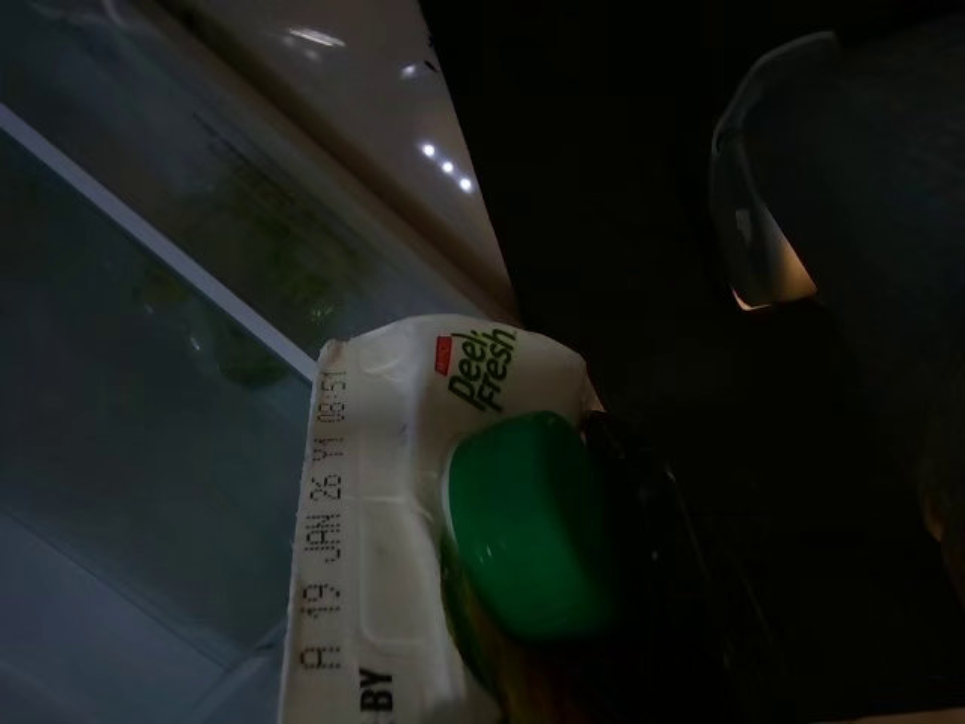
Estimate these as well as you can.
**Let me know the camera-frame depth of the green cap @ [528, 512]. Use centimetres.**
6.9 cm

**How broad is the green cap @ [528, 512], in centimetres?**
1.9 cm

